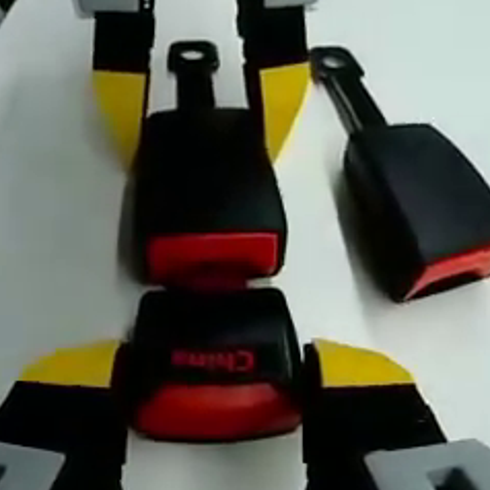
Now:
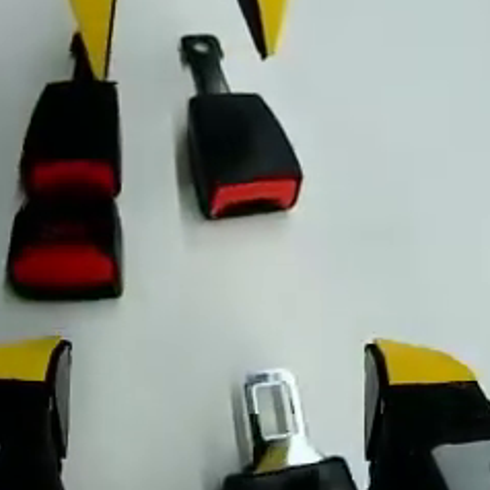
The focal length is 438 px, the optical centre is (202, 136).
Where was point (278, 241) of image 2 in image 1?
[474, 319]
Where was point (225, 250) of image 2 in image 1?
[416, 340]
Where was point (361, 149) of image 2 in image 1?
out of view
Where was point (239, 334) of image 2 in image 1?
hidden
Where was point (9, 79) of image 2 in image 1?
[85, 108]
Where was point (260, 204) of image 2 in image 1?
[457, 275]
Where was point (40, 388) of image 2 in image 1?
on the gripper
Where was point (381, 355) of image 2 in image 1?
on the gripper
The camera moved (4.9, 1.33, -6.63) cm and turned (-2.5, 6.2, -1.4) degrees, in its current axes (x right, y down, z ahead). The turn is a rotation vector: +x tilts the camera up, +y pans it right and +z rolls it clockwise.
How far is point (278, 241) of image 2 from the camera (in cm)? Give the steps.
Same point in image 1: (474, 319)
Lens distortion: too large to triangulate
Depth by eye ≈ 21.4 cm
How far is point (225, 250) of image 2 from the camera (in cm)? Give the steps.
Same point in image 1: (416, 340)
Lens distortion: too large to triangulate
Depth by eye ≈ 20.9 cm
